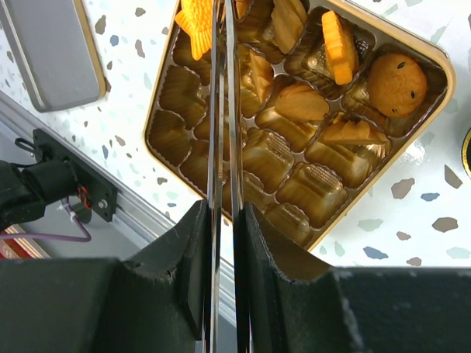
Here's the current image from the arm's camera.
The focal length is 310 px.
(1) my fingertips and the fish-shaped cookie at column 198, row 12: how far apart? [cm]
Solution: around 13.6 centimetres
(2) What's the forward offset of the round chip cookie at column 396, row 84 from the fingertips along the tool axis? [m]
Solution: around 0.076 metres
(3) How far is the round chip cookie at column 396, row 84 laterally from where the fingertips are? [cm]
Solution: right by 10.3 centimetres
